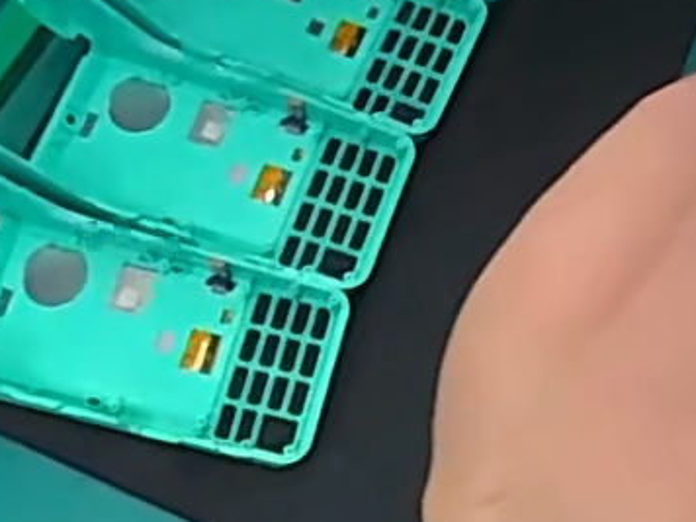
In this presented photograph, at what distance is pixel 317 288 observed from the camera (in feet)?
1.504

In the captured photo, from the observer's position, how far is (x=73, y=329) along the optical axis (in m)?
0.467

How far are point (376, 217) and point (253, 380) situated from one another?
8.3 centimetres

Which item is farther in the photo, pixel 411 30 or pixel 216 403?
pixel 411 30

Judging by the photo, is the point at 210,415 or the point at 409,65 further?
the point at 409,65

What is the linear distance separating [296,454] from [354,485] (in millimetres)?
31

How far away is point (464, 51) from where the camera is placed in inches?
19.48

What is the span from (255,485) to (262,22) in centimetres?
20.3

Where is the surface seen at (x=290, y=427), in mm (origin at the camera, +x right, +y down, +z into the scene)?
(-22, 65, 450)

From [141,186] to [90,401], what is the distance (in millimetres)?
93

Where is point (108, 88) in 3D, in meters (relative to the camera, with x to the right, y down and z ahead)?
(-0.104, -0.076, 0.504)

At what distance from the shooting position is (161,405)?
454 millimetres

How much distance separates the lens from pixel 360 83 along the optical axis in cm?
49.7

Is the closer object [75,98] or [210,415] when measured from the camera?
[210,415]

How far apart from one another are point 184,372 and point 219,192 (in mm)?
79

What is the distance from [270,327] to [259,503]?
7.1cm

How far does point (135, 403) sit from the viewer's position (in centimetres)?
45.4

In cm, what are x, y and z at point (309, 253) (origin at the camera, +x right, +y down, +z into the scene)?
(-1.6, -0.3, 47.5)

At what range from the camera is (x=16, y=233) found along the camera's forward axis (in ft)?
1.569

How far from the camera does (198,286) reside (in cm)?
47.0

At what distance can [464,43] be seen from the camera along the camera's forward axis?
1.623 feet
